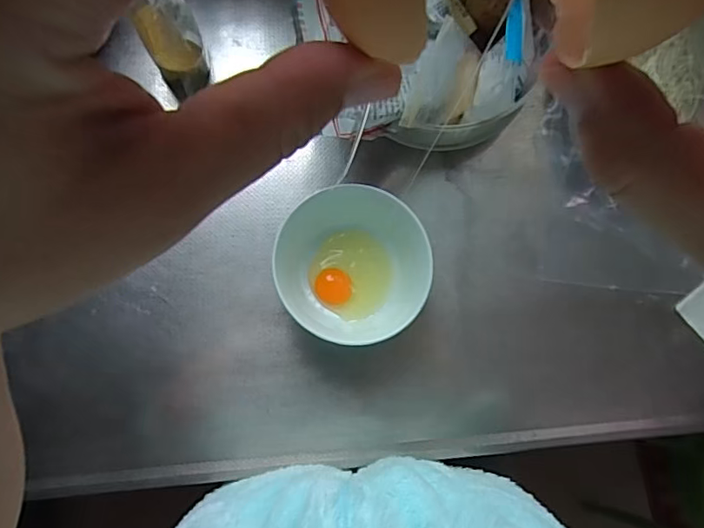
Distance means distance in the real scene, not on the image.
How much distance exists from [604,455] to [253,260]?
3.769 ft

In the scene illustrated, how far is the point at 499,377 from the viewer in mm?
570

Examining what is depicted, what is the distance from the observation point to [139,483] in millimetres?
524

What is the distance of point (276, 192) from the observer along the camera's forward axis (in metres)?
0.575

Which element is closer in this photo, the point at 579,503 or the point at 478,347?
the point at 478,347

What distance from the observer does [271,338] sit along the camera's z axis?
0.563 meters

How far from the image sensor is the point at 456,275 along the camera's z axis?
22.45 inches

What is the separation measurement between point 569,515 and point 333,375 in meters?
1.113

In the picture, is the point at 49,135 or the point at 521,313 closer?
the point at 49,135

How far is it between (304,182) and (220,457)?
0.305m

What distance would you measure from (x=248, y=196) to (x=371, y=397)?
25.5 cm

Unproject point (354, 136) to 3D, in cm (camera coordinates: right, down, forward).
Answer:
(0.2, -11.2, 45.9)

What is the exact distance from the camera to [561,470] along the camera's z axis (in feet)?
4.513

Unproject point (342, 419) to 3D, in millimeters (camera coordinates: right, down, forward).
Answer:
(-11, 164, 552)

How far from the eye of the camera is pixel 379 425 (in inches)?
21.78

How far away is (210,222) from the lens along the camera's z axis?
57.1 cm

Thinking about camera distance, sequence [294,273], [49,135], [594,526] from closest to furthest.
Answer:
[49,135], [294,273], [594,526]

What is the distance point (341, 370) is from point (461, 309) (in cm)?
14.6

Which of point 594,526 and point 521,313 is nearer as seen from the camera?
point 521,313

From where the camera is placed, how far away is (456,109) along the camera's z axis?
558 mm

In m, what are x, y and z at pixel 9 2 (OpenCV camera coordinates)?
(-0.044, -0.034, 0.067)

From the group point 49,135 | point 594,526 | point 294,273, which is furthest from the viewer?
point 594,526

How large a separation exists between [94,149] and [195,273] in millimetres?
487
